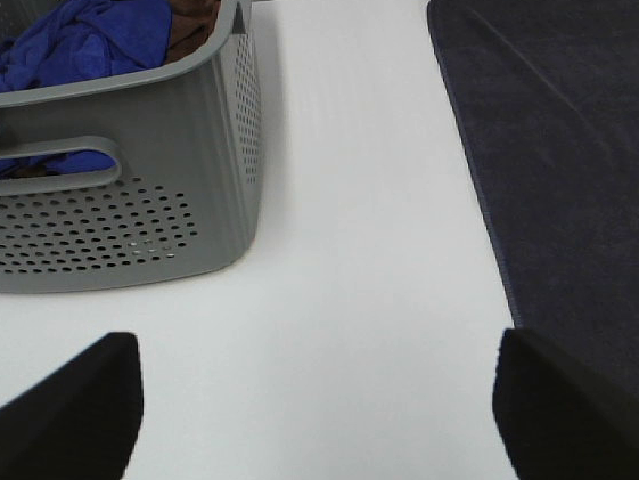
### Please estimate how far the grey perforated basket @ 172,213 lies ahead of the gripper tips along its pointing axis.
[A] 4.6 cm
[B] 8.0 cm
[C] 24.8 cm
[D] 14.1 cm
C

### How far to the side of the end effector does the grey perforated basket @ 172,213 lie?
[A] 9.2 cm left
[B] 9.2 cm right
A

